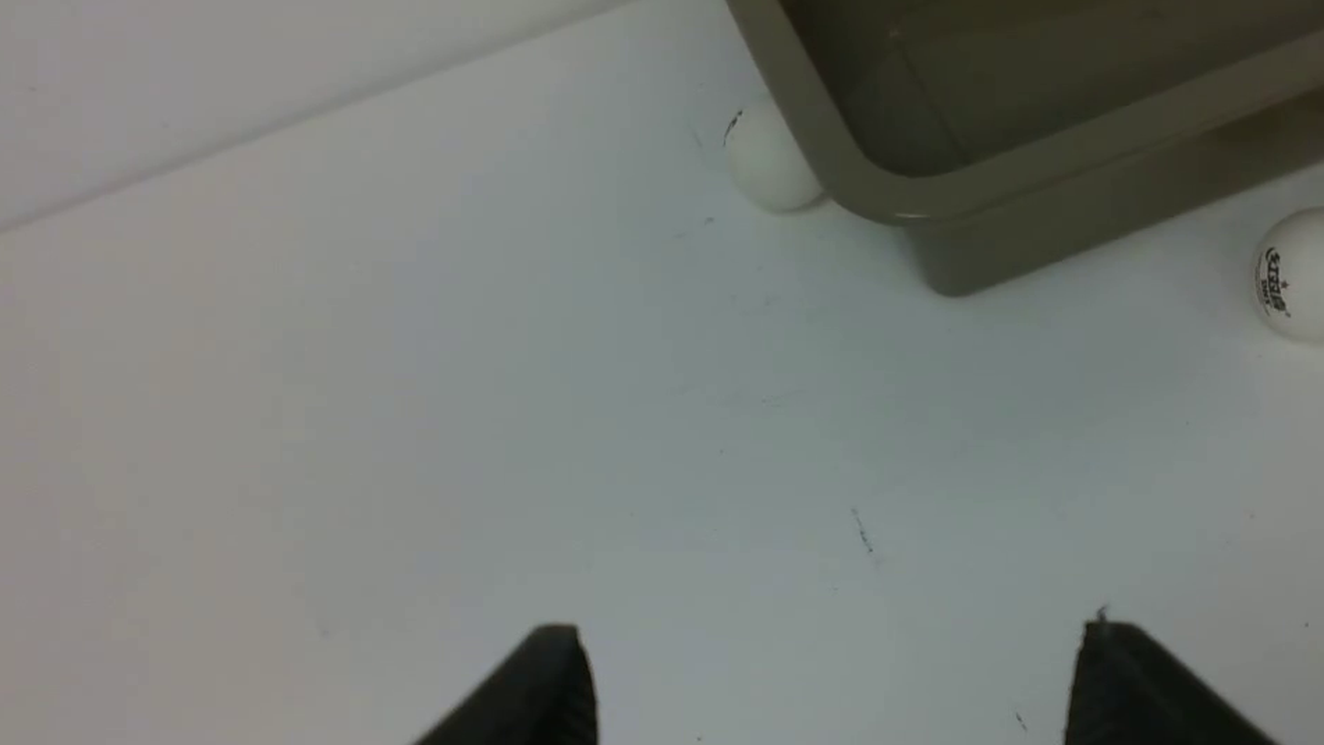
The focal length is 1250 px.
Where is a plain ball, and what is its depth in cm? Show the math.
Position in the image: (767, 163)
Edges: (739, 113), (792, 209)
Size in pixels = √((792 − 739)² + (209 − 113)²) = 110 px
True size ≈ 3.8 cm
Distance = focal length × true size ÷ size in pixels = 1250 × 3.8 ÷ 110 = 43.2 cm
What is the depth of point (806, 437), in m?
0.405
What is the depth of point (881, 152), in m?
0.458
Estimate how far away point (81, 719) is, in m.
0.388
